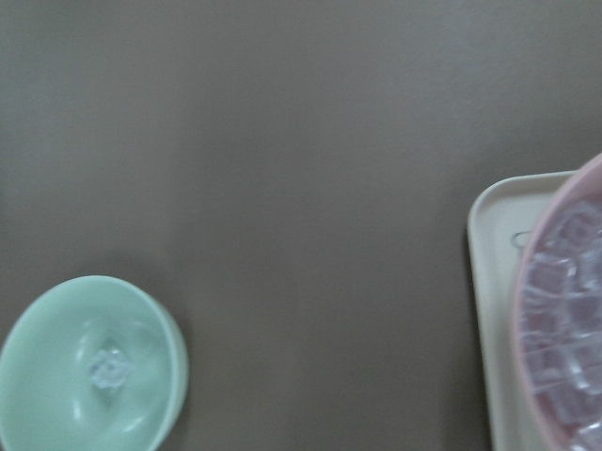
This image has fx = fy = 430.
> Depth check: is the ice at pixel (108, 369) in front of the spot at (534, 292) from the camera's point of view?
no
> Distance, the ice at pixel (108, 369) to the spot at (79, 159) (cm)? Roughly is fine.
About 19 cm apart.
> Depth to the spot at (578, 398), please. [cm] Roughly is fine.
I'd say 22 cm.
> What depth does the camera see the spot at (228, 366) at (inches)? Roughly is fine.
The spot at (228, 366) sits about 12 in away.
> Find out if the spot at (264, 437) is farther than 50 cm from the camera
no
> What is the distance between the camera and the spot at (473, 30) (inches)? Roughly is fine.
Somewhere near 13 in.
